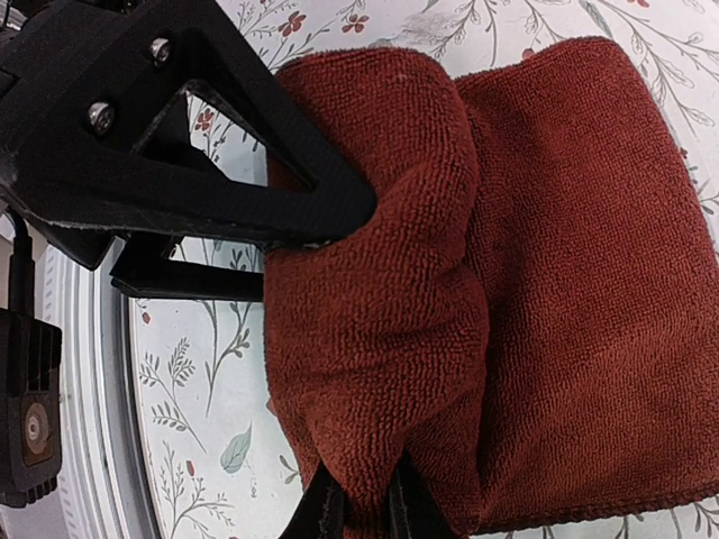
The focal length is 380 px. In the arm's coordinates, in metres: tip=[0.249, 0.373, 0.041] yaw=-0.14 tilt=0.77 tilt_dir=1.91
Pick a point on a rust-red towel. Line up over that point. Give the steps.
Rust-red towel: at (512, 328)
Going straight down, the gripper lands at: (366, 461)
Gap right in the image ≈ 0.039 m
Gap up in the image ≈ 0.035 m
Image right, in the arm's axes = (cos(yaw), sin(yaw)) = (cos(-0.14), sin(-0.14)) = (0.990, -0.140)
Image up, in the arm's axes = (-sin(yaw), cos(yaw)) = (0.140, 0.990)
Move = gap right · image right + gap up · image up = 0.039 · (0.990, -0.140) + 0.035 · (0.140, 0.990) = (0.044, 0.029) m
Target = tip + move = (0.249, 0.373) + (0.044, 0.029) = (0.293, 0.402) m
Length of the move = √(0.044² + 0.029²) = 0.053 m
Lined up to begin with (within 0.02 m)? 0.053 ≥ 0.02, so no
